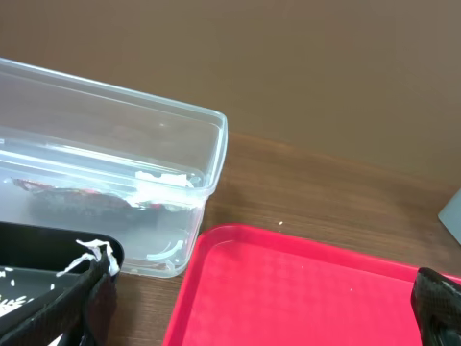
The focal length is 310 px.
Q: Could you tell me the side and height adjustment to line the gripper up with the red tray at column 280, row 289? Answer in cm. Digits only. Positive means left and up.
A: (-1.7, -16.9)
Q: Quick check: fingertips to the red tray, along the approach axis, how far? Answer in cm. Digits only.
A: 15.8
